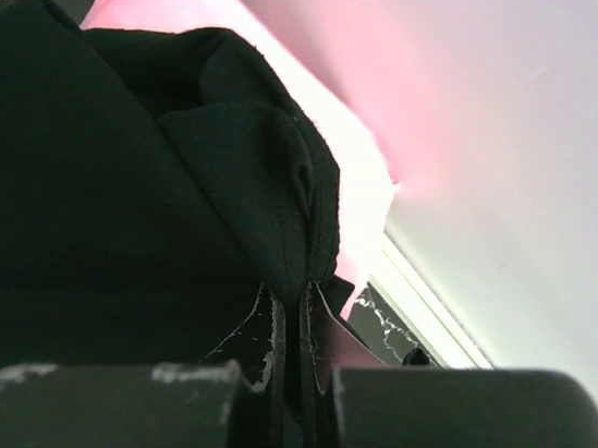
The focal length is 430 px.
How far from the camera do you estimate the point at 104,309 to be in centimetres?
15.9

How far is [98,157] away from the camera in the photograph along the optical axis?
0.17 m

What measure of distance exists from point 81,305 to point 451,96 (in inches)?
7.78

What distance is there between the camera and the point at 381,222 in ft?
0.96

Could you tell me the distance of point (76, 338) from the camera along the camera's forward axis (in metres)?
0.16

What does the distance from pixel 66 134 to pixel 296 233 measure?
10.0 cm

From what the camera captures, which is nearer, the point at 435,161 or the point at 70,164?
the point at 70,164

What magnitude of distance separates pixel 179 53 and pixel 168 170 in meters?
0.05

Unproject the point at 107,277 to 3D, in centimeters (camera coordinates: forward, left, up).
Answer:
(16.0, 7.3, -2.0)

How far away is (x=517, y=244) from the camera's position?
0.802 ft

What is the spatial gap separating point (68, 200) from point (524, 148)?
8.08 inches

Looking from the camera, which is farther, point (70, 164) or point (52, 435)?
point (70, 164)

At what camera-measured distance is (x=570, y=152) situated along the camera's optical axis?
191 mm

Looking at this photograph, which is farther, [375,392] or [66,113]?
[66,113]

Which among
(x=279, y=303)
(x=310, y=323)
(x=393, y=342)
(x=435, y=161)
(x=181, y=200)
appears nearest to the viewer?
(x=310, y=323)

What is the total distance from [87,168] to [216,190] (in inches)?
2.09

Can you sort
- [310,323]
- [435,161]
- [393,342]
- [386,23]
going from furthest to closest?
[393,342]
[435,161]
[386,23]
[310,323]

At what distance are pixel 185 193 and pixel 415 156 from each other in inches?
6.27

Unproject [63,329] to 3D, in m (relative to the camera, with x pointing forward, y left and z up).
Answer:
(0.156, 0.088, -0.039)

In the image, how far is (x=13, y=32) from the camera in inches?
6.48

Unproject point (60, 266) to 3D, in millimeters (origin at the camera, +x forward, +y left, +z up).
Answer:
(159, 90, -16)

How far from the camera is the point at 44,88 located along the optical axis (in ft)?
0.54

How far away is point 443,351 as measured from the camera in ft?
1.01
